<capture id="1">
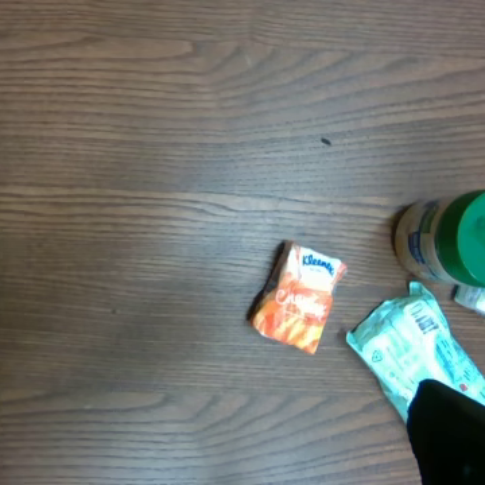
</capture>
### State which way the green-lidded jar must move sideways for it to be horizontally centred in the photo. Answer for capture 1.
left

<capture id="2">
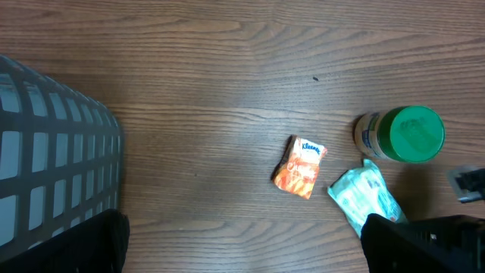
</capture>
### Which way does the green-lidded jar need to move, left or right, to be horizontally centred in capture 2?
left

